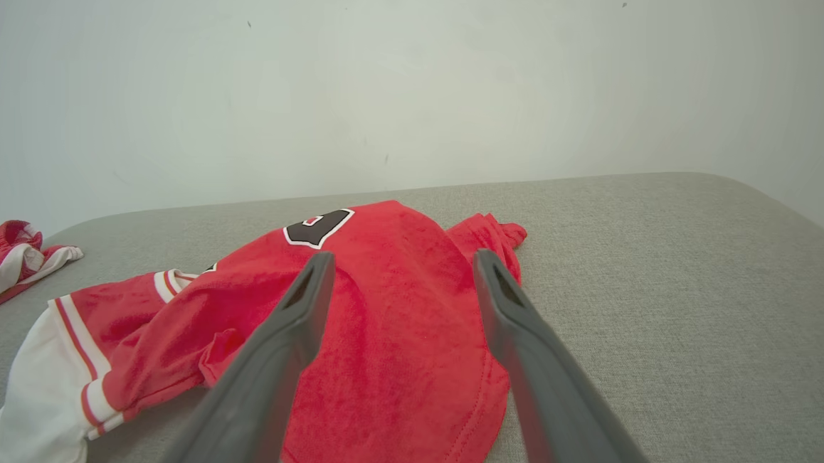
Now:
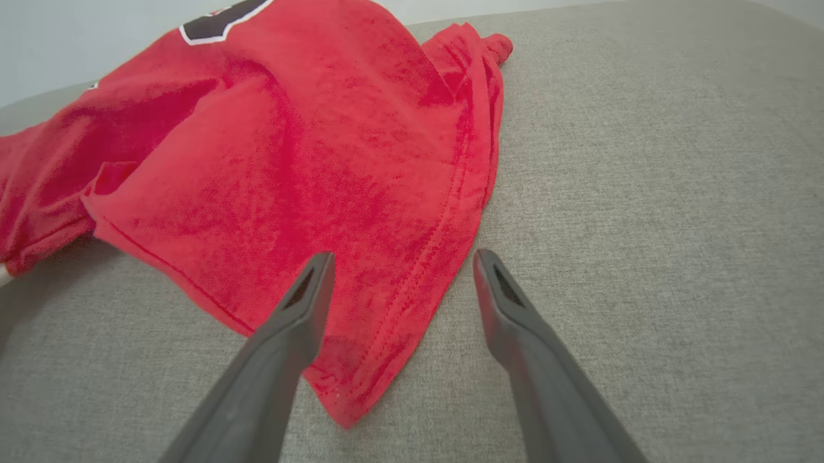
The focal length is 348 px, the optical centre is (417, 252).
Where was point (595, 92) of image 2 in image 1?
[595, 279]
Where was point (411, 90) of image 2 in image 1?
[450, 280]
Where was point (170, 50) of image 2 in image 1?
[273, 244]
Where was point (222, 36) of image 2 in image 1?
[318, 246]
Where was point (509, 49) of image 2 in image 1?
[524, 235]
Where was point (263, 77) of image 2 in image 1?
[346, 281]
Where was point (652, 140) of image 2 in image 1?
[643, 331]
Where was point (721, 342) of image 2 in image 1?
out of view
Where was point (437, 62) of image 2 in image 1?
[467, 246]
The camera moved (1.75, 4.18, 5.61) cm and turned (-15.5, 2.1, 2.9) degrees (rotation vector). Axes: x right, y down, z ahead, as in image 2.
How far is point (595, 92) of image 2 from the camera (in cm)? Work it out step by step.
Match in image 1: (595, 279)
Lens distortion: small
Corrected for the turn = (595, 279) rotated by (15.5, -2.1, -2.9) degrees = (581, 176)
Parallax in y = 176 - 92 = 84 px
Pixels from centre = 176 - 252 = -76 px
Depth = (focal length · move down - pixels from centre · move ahead) / parallax = (348 · 4.18 - (-76) · 5.61) / 84 = (1454.64 - (-426.36)) / 84 = 1881 / 84 = 22.4 cm
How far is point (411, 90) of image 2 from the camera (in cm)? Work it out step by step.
Match in image 1: (450, 280)
Lens distortion: small
Corrected for the turn = (450, 280) rotated by (15.5, -2.1, -2.9) degrees = (436, 184)
Parallax in y = 184 - 90 = 94 px
Pixels from centre = 184 - 252 = -68 px
Depth = (focal length · move down - pixels from centre · move ahead) / parallax = (348 · 4.18 - (-68) · 5.61) / 94 = (1454.64 - (-381.48)) / 94 = 1836.12 / 94 = 19.5 cm
